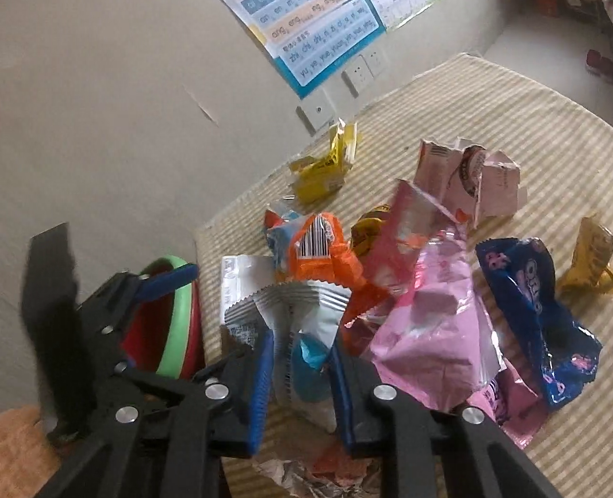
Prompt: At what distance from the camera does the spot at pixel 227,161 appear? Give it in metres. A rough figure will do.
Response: Around 0.61 m.

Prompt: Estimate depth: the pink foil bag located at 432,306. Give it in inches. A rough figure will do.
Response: It's roughly 5 in from the lens.

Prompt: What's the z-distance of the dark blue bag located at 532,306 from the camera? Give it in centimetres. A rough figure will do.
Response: It's about 14 cm away.

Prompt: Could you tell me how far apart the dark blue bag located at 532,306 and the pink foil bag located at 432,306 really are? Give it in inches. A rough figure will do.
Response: That's roughly 3 in.

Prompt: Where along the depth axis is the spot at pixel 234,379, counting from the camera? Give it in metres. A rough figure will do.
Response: About 0.08 m.

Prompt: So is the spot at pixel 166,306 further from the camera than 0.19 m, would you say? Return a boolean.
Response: True

